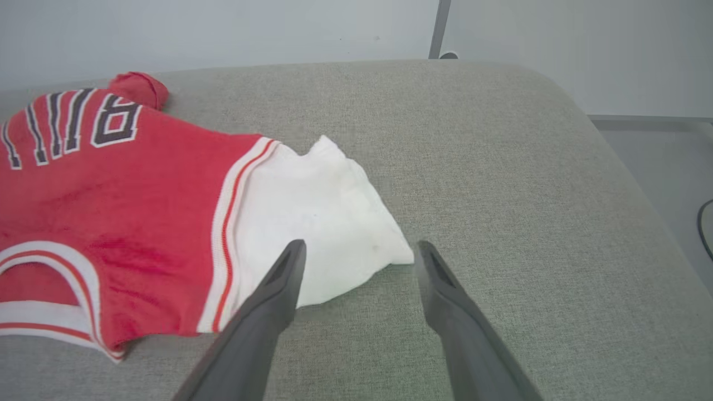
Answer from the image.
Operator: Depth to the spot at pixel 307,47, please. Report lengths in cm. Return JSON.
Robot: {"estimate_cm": 48.8}
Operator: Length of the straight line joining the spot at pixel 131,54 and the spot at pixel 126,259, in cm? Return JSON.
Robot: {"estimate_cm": 48.4}
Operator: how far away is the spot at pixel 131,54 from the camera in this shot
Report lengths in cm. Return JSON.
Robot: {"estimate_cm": 47.3}
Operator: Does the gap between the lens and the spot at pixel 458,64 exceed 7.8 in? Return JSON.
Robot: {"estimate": true}
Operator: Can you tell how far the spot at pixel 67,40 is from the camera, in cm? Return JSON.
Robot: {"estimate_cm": 44.2}
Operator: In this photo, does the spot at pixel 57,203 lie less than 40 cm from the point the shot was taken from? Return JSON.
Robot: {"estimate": true}
